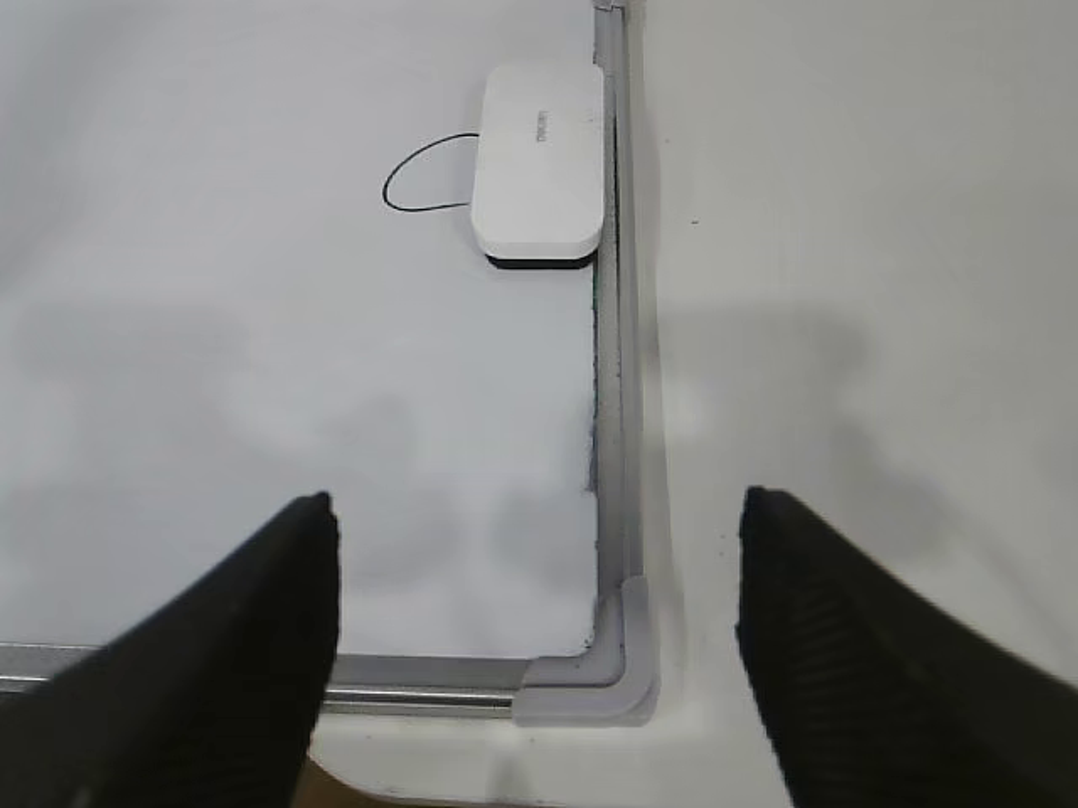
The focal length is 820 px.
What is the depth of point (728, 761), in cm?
28.0
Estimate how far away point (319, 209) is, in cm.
41.8
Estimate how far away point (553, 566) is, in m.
0.310
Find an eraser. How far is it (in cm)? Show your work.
Pixel: (539, 160)
Endpoints: (475, 164), (603, 164)
Size in pixels = 603 - 475 = 128 px
Real size ~ 6.2 cm
Depth = focal length * real size / size in pixels = 820 * 6.2 / 128 = 39.7 cm
